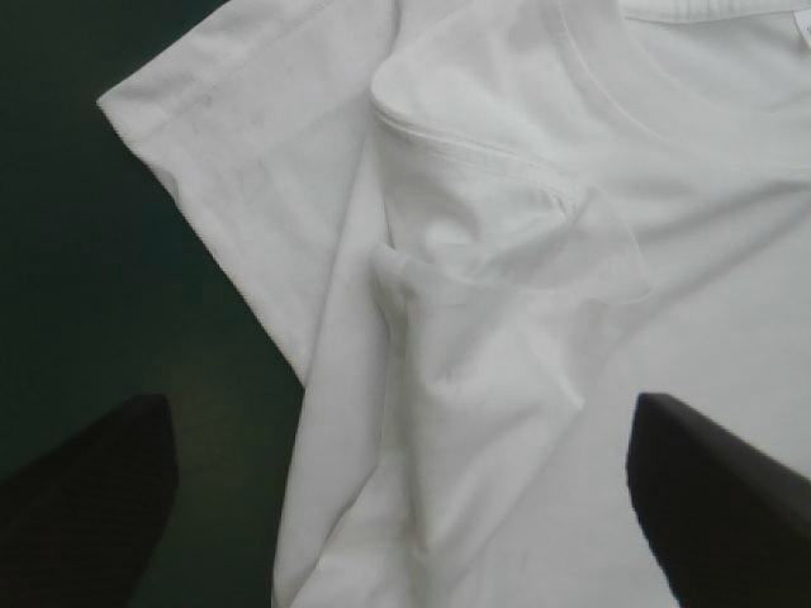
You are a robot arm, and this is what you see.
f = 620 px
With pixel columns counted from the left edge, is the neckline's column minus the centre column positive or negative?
positive
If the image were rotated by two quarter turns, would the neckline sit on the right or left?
left
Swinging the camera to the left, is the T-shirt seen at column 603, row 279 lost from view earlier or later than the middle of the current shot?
earlier
